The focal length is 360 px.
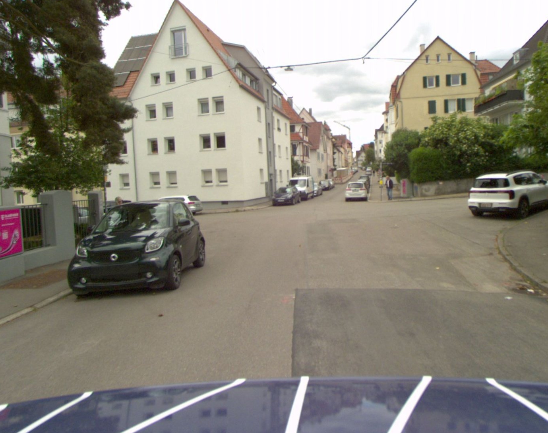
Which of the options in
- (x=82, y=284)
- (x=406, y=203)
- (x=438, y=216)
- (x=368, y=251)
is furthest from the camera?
(x=406, y=203)

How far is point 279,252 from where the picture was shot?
993cm

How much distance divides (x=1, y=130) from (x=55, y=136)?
2732mm

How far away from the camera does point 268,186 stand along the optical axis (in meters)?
34.4

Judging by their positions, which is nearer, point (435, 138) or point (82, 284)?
point (82, 284)

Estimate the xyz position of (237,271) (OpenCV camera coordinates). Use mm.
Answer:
(-755, 1174, 7976)

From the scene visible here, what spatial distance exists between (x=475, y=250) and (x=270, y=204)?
73.5 ft

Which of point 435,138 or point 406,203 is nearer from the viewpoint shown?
point 406,203

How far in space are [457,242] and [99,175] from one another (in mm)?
12881

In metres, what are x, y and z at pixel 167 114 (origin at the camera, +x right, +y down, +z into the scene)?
(-8.68, -8.49, 30.61)

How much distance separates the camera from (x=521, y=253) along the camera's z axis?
786 centimetres

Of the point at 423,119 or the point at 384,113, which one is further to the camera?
the point at 384,113

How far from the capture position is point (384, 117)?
220 feet

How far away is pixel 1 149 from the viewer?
50.8 feet

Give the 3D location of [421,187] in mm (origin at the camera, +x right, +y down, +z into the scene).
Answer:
(11045, -2155, 25831)

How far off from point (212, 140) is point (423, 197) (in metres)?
16.8

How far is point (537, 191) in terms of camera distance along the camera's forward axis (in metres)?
12.7

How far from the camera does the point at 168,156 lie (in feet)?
99.9

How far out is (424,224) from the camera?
13012mm

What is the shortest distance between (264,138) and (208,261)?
25.5 metres

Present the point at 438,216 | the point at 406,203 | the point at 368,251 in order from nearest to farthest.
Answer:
the point at 368,251 → the point at 438,216 → the point at 406,203

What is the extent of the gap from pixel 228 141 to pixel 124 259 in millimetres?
23481

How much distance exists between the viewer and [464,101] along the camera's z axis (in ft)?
135
